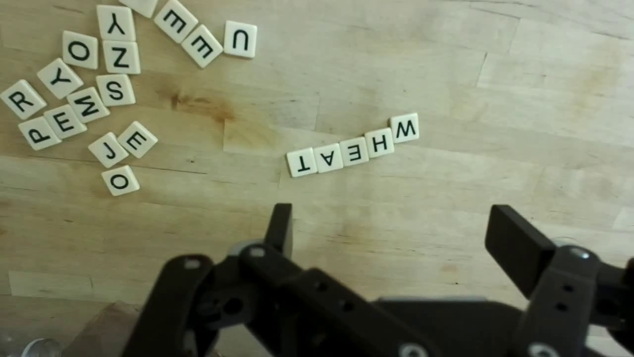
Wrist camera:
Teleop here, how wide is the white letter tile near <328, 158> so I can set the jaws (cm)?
1.8 cm
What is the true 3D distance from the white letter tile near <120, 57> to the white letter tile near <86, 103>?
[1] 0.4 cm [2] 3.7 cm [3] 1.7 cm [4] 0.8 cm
[2]
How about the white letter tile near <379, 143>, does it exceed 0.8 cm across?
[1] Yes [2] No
[1]
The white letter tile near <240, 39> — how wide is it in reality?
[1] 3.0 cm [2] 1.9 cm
[2]
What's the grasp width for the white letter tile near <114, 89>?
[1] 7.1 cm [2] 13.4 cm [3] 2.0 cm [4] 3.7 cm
[3]
